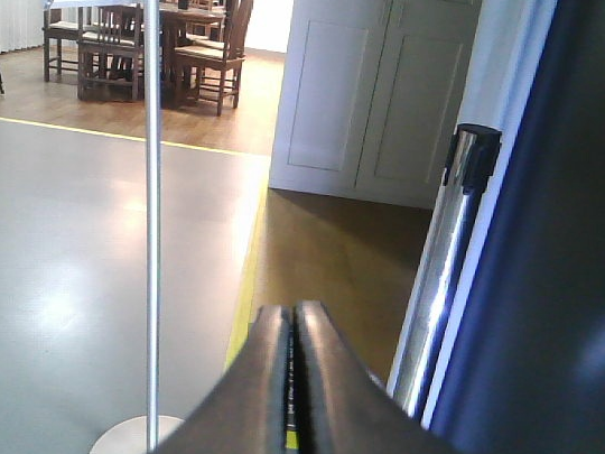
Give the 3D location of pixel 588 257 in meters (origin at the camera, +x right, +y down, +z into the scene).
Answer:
(0.426, 0.044, 0.846)

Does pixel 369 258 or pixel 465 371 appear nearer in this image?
pixel 465 371

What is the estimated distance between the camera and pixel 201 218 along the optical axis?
2.48 meters

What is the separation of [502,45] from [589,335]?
0.55 metres

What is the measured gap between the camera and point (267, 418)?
0.07 m

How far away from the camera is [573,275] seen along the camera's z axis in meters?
0.88

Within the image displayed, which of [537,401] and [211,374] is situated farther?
[211,374]

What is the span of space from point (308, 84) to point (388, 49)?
1.384ft

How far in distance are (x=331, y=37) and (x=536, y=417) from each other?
7.003 feet

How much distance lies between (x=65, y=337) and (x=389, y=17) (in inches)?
78.32

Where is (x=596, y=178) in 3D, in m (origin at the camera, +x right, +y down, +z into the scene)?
(0.399, -0.066, 0.767)

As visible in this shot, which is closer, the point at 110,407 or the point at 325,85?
the point at 110,407

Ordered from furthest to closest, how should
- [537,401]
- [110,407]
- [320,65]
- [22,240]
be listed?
1. [320,65]
2. [22,240]
3. [110,407]
4. [537,401]

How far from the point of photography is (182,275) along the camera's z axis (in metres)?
2.02

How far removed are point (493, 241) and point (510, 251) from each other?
4.4cm

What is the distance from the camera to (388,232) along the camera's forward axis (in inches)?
104.28

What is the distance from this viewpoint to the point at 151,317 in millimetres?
1066

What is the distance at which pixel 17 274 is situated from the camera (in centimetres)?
179.7

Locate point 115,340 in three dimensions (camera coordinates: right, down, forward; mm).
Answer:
(-541, 328, 1621)

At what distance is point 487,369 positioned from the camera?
1.12 meters

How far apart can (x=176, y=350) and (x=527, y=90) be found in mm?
1182

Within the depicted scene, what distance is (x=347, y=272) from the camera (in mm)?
2234

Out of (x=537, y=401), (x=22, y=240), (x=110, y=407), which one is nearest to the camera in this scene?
(x=537, y=401)
